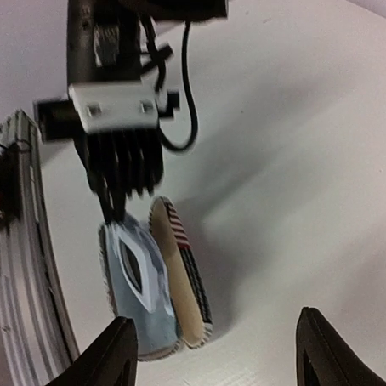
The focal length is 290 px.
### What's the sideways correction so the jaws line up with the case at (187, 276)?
Left by 18 millimetres.

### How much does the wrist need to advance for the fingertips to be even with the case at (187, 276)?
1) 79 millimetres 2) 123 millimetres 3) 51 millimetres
2

